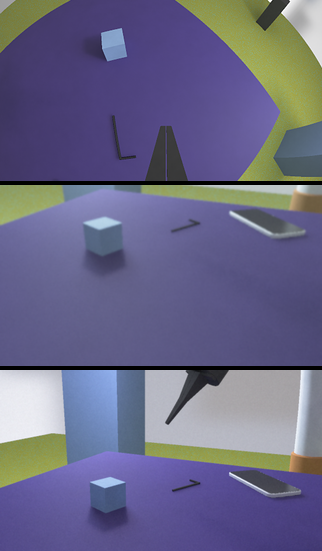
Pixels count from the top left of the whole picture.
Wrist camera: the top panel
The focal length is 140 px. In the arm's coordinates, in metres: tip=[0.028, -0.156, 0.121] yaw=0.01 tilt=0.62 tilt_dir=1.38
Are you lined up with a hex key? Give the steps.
Hex key: at (117, 143)
Where the gripper would land, going straight down: (155, 132)
Offset right in the picture: about -0.059 m
Offset up in the picture: about -0.020 m
Picture right, in the arm's axes = (cos(yaw), sin(yaw)) = (cos(0.01), sin(0.01)) = (1.000, 0.010)
Picture up, in the arm's axes = (-sin(yaw), cos(yaw)) = (-0.010, 1.000)
Move = offset right * picture right + offset up * picture up = -0.059 * (1.000, 0.010) + (-0.020) * (-0.010, 1.000) = (-0.059, -0.021) m
Target = tip + move = (0.028, -0.156) + (-0.059, -0.021) = (-0.031, -0.177) m
Length of the move = sqrt((-0.059)^2 + (-0.021)^2) = 0.063 m
Lined up (within 0.02 m)? 0.063 >= 0.02, so no
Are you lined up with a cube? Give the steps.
Cube: at (113, 44)
Where the gripper would land, going straight down: (155, 132)
Offset right in the picture: about -0.079 m
Offset up in the picture: about 0.138 m
Picture right, in the arm's axes = (cos(yaw), sin(yaw)) = (cos(0.01), sin(0.01)) = (1.000, 0.010)
Picture up, in the arm's axes = (-sin(yaw), cos(yaw)) = (-0.010, 1.000)
Move = offset right * picture right + offset up * picture up = -0.079 * (1.000, 0.010) + 0.138 * (-0.010, 1.000) = (-0.080, 0.137) m
Target = tip + move = (0.028, -0.156) + (-0.080, 0.137) = (-0.052, -0.019) m
Length of the move = sqrt((-0.080)^2 + 0.137^2) = 0.159 m
Lined up (within 0.02 m)? 0.159 >= 0.02, so no
